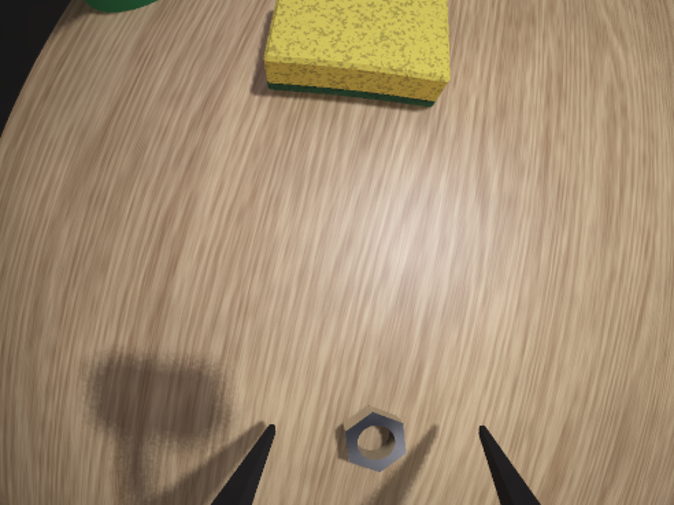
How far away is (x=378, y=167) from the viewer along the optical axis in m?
0.20

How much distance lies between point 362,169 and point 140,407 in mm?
159

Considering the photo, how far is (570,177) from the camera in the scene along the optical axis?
8.12 inches

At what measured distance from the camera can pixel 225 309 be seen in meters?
0.18

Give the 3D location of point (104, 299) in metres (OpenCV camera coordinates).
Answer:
(-0.114, 0.023, 0.181)

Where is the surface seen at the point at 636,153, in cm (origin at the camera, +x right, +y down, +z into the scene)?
(19.2, -6.4, 21.3)

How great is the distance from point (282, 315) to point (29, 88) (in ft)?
0.68

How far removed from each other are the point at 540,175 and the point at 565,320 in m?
0.08

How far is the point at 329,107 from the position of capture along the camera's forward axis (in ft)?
0.66

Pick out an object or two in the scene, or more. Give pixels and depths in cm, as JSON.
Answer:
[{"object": "sponge", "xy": [358, 41], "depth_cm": 17.5}, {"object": "nut", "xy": [381, 453], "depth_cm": 17.4}]

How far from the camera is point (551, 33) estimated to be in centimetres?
22.0

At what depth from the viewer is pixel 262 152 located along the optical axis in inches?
7.70

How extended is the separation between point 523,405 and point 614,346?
0.07 meters

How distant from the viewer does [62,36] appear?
7.74 inches

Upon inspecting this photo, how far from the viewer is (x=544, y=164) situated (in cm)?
20.6
